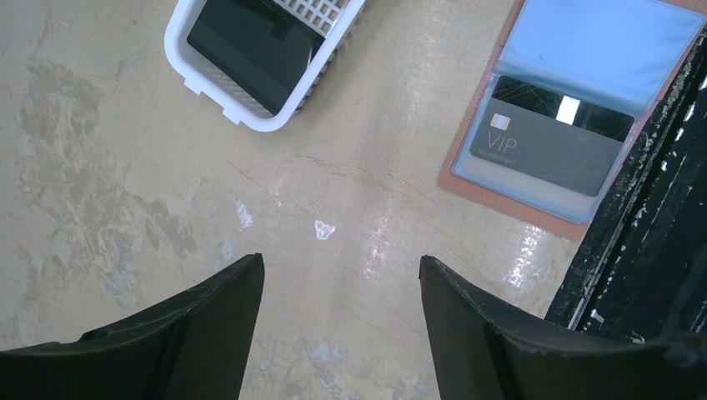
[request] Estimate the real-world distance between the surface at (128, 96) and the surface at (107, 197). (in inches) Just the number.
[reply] 3.8
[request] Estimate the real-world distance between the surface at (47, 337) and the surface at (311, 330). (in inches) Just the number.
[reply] 11.8
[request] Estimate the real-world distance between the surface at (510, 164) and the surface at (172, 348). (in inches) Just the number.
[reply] 8.7
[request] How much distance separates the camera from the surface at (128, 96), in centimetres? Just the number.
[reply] 30.2
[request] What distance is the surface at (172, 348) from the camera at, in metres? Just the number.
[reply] 0.073
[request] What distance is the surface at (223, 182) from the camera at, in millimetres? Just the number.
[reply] 298
